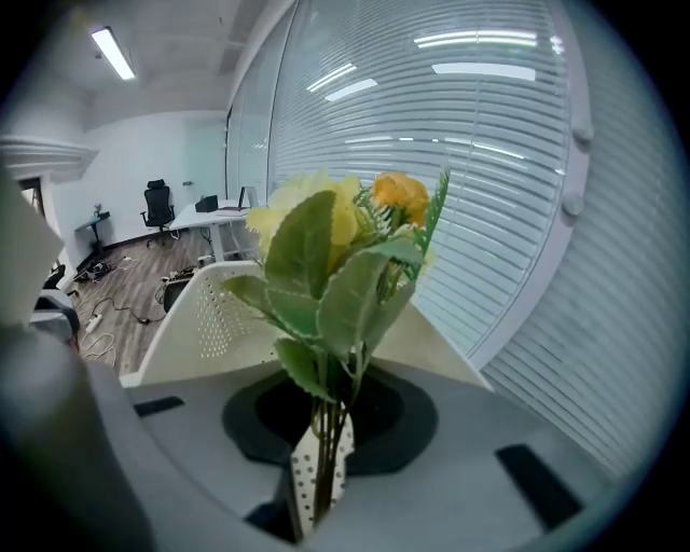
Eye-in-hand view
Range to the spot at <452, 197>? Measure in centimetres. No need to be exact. 23
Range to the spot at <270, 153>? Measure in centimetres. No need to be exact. 72
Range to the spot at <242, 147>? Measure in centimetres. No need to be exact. 118
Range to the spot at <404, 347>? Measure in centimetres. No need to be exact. 18
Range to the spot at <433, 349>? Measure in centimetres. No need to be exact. 14
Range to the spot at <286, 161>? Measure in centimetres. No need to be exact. 63
